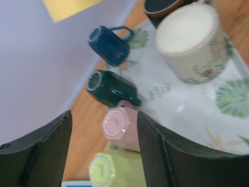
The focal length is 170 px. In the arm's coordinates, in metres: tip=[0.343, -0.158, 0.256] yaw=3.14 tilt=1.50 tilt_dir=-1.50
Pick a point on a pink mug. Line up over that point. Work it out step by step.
Pink mug: at (118, 126)
Spot straight below the gripper: (200, 157)
Gap right in the image ~ -0.081 m
Gap up in the image ~ 0.046 m
Image right, in the arm's axes = (cos(yaw), sin(yaw)) = (cos(3.14), sin(3.14)) = (-1.000, 0.002)
Image up, in the arm's axes = (-sin(yaw), cos(yaw)) = (-0.002, -1.000)
Move = gap right * image right + gap up * image up = -0.081 * (-1.000, 0.002) + 0.046 * (-0.002, -1.000) = (0.081, -0.046) m
Target = tip + move = (0.343, -0.158) + (0.081, -0.046) = (0.424, -0.204) m
Length of the move = sqrt(0.081**2 + (-0.046)**2) = 0.093 m
Lined up already (within 0.02 m)? 0.093 >= 0.02, so no
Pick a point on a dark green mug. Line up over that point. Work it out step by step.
Dark green mug: at (110, 87)
Spot straight below the gripper: (200, 157)
Gap right in the image ~ -0.109 m
Gap up in the image ~ 0.148 m
Image right, in the arm's axes = (cos(yaw), sin(yaw)) = (cos(3.14), sin(3.14)) = (-1.000, 0.002)
Image up, in the arm's axes = (-sin(yaw), cos(yaw)) = (-0.002, -1.000)
Move = gap right * image right + gap up * image up = -0.109 * (-1.000, 0.002) + 0.148 * (-0.002, -1.000) = (0.109, -0.148) m
Target = tip + move = (0.343, -0.158) + (0.109, -0.148) = (0.452, -0.306) m
Length of the move = sqrt(0.109**2 + (-0.148)**2) = 0.184 m
Lined up already (within 0.02 m)? 0.184 >= 0.02, so no
